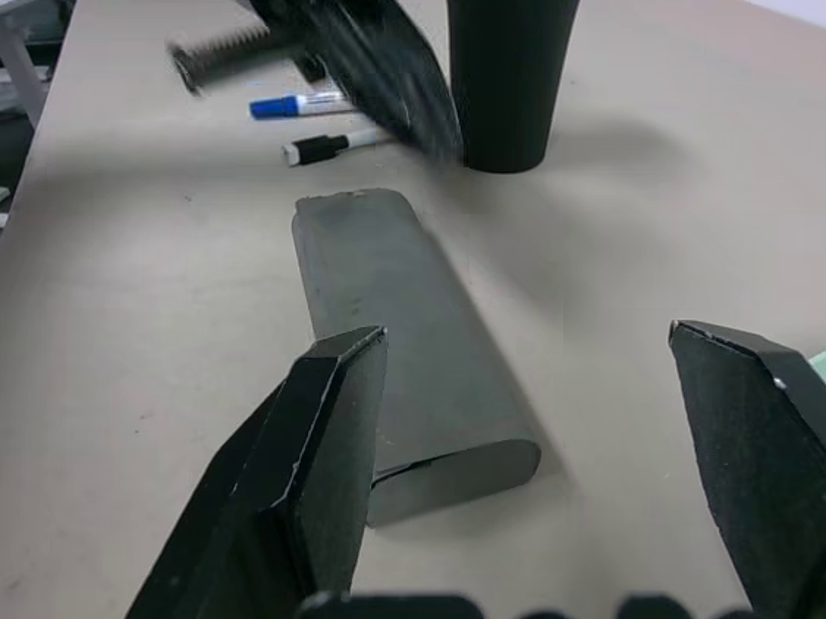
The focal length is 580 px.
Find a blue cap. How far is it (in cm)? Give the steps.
Location: (282, 107)
Endpoints: (250, 110), (296, 105)
Span in pixels = √((296 - 250)² + (110 - 105)²) = 46 px
Real span ≈ 3.0 cm
Depth = focal length · real span / span in pixels = 580 · 3.0 / 46 = 37.8 cm
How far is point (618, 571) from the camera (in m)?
0.167
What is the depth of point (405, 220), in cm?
25.3
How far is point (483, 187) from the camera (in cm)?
32.5
